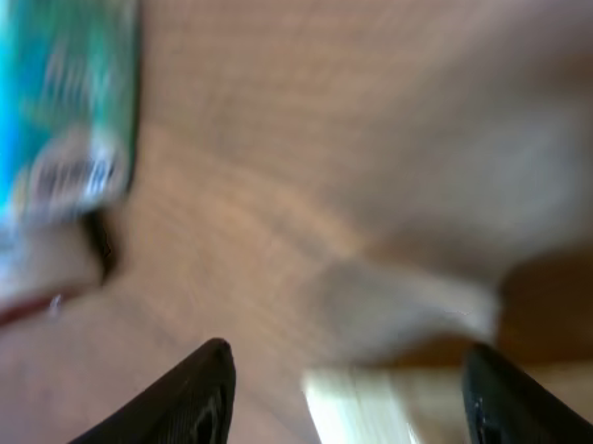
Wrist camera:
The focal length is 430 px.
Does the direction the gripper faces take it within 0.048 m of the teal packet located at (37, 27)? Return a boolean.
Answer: False
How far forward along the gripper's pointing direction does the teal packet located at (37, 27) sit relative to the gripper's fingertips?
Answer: 5.5 cm.
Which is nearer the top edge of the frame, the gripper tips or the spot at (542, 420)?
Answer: The gripper tips.
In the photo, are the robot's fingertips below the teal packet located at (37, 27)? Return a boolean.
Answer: True.
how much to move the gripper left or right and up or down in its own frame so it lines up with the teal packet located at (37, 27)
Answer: 8.7 cm left, 6.7 cm up.
